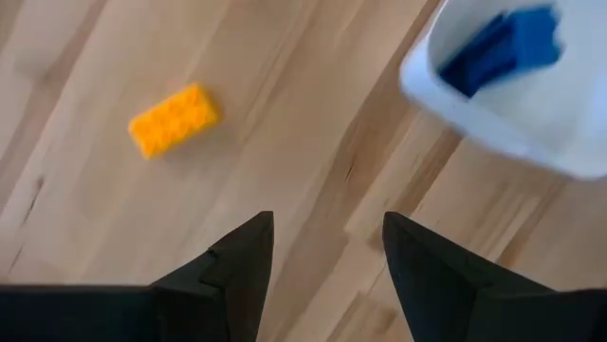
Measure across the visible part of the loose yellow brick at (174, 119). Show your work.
Actual span ≈ 3.5 cm
Edges: (164, 100), (186, 140)
Apparent span = √((186 - 164)² + (140 - 100)²) = 46 px
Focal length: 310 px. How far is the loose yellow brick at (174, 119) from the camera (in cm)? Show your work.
Depth = focal length × actual span / apparent span = 310 × 3.5 / 46 = 23.6 cm
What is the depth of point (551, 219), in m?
0.271
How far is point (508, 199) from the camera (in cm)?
26.8
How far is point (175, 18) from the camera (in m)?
0.249
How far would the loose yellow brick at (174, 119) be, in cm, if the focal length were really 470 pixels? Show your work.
Depth = focal length × actual span / apparent span = 470 × 3.5 / 46 = 35.8 cm
